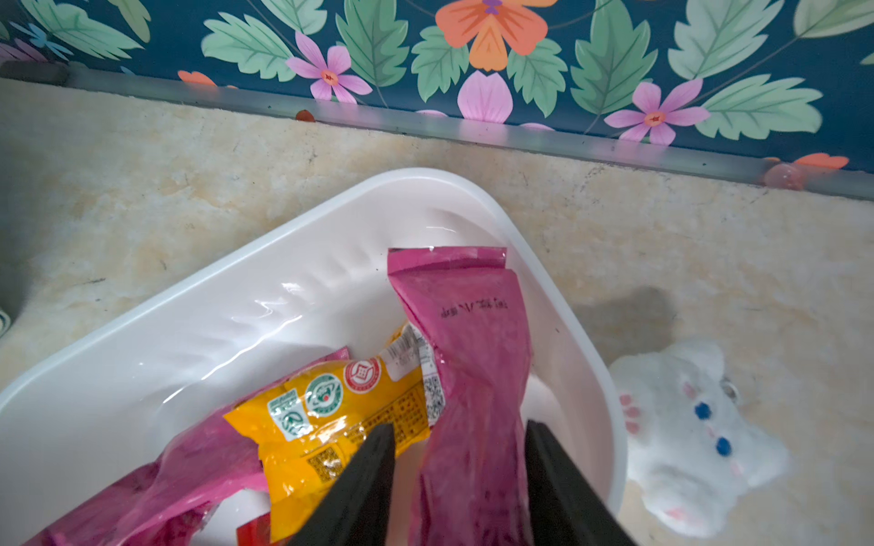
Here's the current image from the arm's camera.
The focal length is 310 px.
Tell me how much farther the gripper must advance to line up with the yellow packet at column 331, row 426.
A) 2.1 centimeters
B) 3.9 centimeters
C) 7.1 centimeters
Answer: A
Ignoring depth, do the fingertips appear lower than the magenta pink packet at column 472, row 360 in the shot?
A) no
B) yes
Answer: B
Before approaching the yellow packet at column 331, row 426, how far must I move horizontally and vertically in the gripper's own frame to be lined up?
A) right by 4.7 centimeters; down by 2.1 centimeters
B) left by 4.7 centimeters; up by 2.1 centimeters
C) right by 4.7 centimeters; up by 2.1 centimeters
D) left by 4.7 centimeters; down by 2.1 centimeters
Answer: D
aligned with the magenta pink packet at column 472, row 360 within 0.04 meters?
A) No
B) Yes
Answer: B
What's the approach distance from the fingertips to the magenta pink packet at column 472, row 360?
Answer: 1.4 centimeters
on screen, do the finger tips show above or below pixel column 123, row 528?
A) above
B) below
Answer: A
